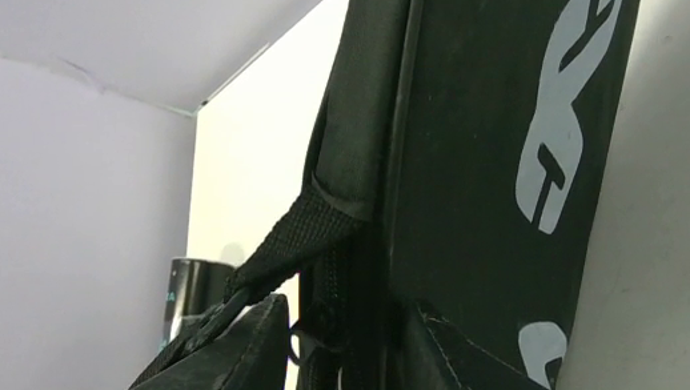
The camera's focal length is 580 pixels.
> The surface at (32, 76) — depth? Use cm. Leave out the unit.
72
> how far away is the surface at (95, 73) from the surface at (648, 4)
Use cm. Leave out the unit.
65
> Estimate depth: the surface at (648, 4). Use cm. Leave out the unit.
31
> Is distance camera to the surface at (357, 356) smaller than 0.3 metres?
Yes.
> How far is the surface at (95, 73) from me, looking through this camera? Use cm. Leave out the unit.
75
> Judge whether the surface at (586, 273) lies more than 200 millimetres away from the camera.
Yes.
